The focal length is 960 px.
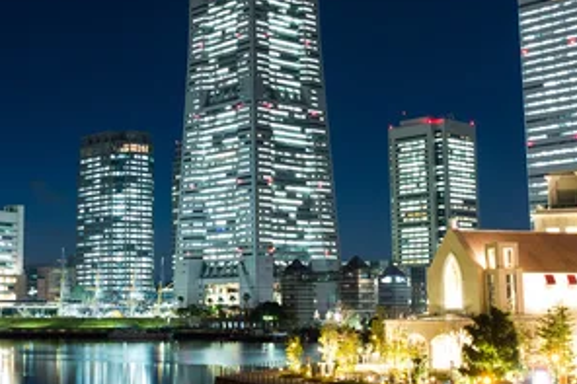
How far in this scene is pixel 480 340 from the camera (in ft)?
249

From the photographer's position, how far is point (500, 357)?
74081mm

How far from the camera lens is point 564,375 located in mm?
82402

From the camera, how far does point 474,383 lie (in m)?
75.0

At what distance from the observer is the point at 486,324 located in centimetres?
7783

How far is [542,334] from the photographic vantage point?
82.9 metres

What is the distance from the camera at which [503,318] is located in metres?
78.6
